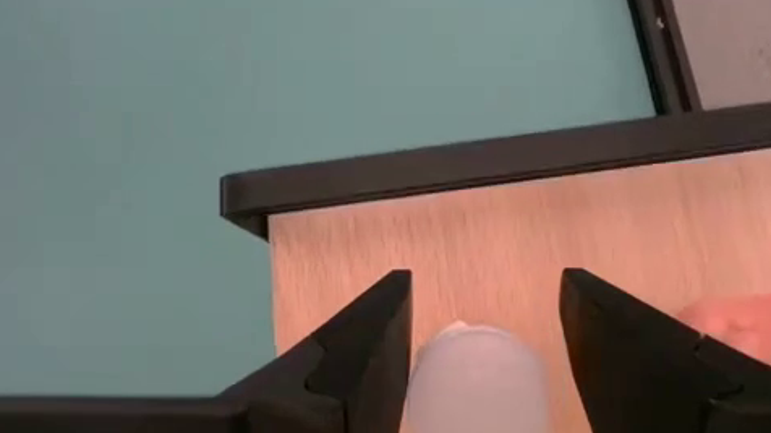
(1) I need the distance between the fingertips and the white cap at (x=477, y=391). Reply in plain English.
Solution: My estimate: 2.8 centimeters.
